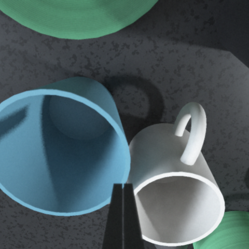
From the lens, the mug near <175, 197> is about 23 centimeters away.
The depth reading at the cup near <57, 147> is 21 centimeters.
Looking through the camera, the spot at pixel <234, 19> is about 14 centimeters away.
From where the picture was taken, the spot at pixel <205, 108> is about 22 centimeters away.
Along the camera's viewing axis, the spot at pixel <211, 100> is 22 centimeters out.
